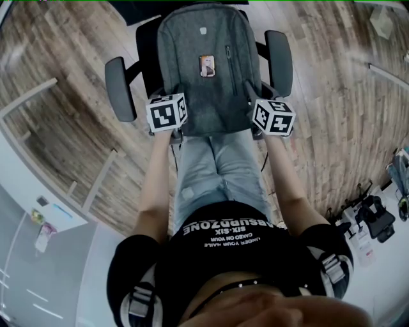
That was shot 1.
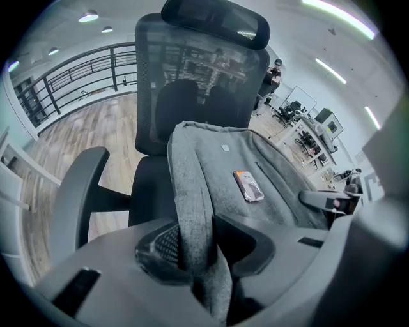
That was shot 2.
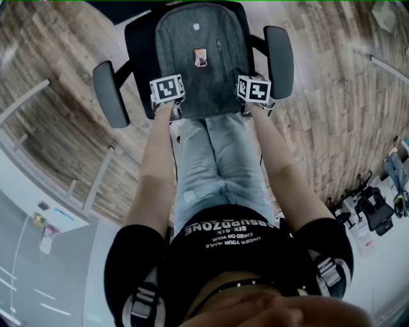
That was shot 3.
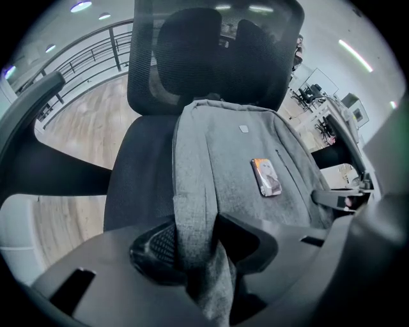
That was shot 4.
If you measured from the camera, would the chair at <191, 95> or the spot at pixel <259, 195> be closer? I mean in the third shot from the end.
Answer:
The closer one is the spot at pixel <259, 195>.
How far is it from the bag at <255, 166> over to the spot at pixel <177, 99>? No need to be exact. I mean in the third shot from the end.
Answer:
The distance is about 30 cm.
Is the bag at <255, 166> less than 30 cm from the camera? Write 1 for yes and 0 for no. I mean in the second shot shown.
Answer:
1
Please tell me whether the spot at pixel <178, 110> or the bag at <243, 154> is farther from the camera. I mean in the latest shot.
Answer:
Looks like the spot at pixel <178, 110>.
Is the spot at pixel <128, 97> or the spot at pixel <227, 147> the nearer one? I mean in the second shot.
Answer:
Looks like the spot at pixel <227, 147>.
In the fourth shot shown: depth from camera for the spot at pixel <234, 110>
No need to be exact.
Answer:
It's roughly 23 cm from the lens.
